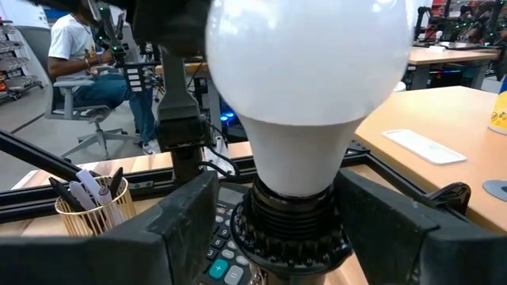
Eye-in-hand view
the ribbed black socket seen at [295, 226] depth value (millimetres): 95
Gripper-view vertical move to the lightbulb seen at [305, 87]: up
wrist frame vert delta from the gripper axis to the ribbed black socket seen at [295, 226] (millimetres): down 8
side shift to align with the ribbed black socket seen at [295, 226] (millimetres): right 5
